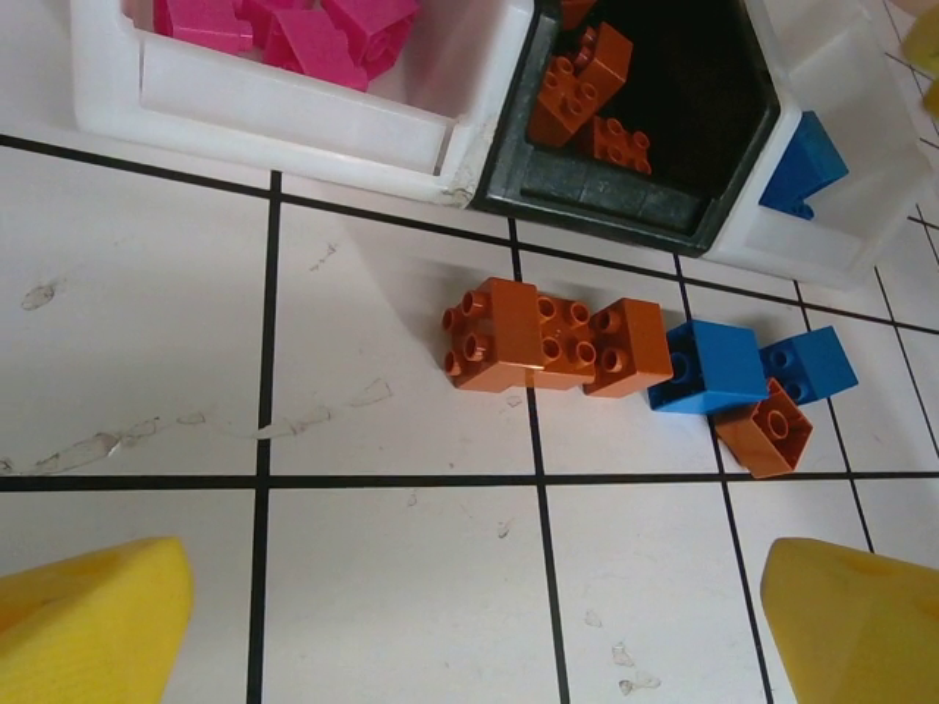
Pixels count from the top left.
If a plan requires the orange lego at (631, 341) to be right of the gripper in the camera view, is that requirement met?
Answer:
yes
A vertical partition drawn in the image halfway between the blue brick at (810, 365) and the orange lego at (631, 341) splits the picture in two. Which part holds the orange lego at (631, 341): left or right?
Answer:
left
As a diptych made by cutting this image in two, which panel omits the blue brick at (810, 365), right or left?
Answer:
left
